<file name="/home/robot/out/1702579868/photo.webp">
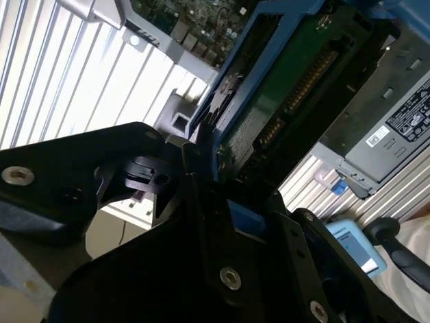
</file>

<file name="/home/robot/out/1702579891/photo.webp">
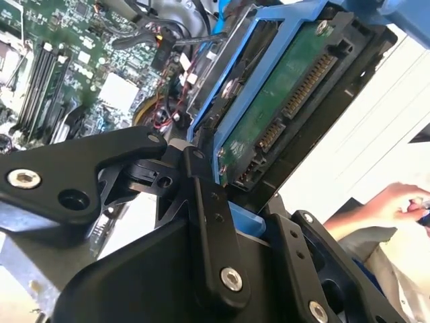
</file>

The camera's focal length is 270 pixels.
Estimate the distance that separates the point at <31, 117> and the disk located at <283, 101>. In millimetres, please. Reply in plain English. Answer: The distance is about 427 millimetres.
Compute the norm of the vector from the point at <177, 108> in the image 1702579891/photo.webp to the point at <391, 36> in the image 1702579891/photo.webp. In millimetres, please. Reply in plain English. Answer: roughly 281 millimetres
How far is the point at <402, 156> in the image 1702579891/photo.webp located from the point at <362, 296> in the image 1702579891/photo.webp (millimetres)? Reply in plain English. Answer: The distance is about 574 millimetres.
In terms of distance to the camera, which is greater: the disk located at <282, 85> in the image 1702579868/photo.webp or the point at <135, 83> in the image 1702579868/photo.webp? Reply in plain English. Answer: The point at <135, 83> in the image 1702579868/photo.webp is further away.
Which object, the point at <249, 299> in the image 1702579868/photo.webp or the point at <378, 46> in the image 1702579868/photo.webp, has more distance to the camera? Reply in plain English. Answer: I think the point at <378, 46> in the image 1702579868/photo.webp.
